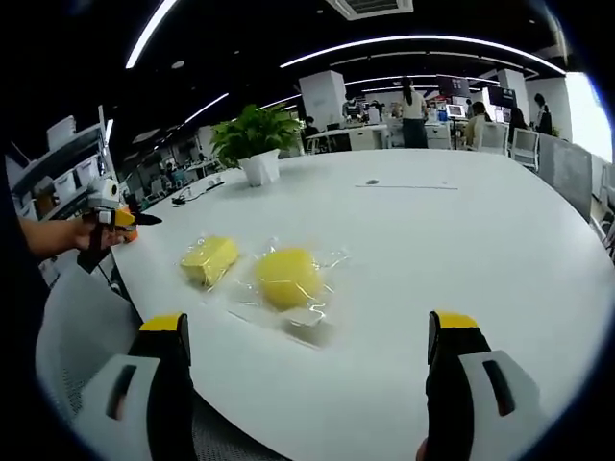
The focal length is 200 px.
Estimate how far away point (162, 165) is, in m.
4.909
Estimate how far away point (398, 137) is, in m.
2.674
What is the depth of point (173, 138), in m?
4.941
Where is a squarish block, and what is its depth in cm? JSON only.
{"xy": [208, 258], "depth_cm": 31.2}
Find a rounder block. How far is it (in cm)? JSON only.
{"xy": [287, 278], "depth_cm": 23.2}
